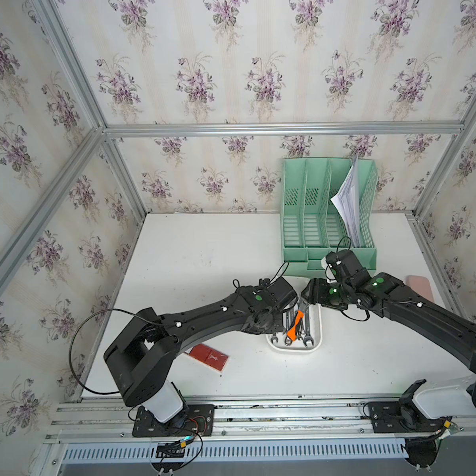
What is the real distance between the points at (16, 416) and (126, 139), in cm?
83.0
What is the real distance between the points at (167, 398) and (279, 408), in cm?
34.0
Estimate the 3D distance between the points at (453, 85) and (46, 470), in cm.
151.2
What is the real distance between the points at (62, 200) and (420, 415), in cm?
100.5
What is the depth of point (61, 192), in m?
0.741
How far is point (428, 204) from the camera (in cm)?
122.1
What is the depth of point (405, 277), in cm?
103.4
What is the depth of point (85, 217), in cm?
91.0
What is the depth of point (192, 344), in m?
0.491
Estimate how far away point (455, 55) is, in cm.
83.3
